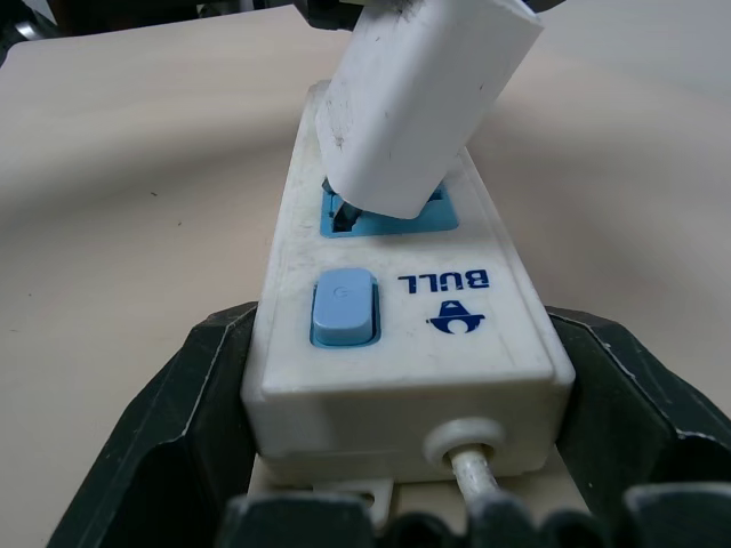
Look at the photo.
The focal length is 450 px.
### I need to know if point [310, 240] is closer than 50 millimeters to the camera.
no

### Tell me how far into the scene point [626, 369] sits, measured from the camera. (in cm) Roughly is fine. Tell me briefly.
Point [626, 369] is at a depth of 6 centimeters.

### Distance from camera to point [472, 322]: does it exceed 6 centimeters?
yes

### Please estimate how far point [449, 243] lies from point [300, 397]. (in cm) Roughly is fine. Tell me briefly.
Point [449, 243] and point [300, 397] are 5 centimeters apart.

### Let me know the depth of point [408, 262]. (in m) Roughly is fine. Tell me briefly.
From where the picture was taken, point [408, 262] is about 0.09 meters away.

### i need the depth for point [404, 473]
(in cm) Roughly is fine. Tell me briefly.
The z-distance from the camera to point [404, 473] is 9 centimeters.

